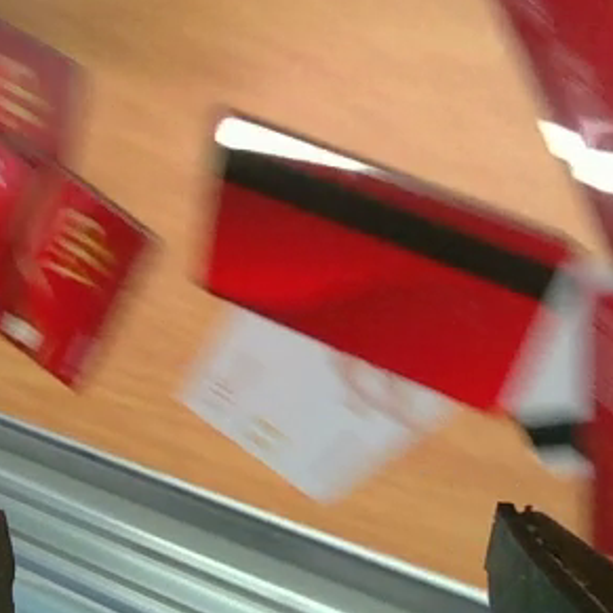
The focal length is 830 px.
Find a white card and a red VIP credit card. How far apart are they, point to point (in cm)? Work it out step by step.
White card: at (304, 405), depth ≈ 23.4 cm
Red VIP credit card: at (388, 268), depth ≈ 19.3 cm
Offset across the image ≈ 4.2 cm
Depth offset = 23.4 − 19.3 = 4.1 cm
Distance = √(offset across the image² + depth offset²) = √(4.2² + 4.1²) = 5.9 cm
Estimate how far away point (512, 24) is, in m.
0.151
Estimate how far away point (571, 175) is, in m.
0.162
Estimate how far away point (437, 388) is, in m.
0.207
